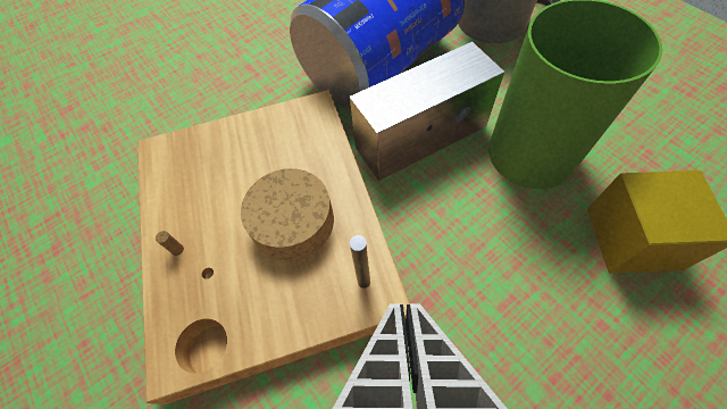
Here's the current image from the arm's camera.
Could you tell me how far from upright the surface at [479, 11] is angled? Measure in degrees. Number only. 2
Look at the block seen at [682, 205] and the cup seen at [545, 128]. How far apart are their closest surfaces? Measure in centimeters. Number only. 2.1
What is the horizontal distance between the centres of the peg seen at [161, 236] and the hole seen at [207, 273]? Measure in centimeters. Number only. 2.5
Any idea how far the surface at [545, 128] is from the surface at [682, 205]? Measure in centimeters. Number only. 7.5
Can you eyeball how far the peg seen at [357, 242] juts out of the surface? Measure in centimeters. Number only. 5.1
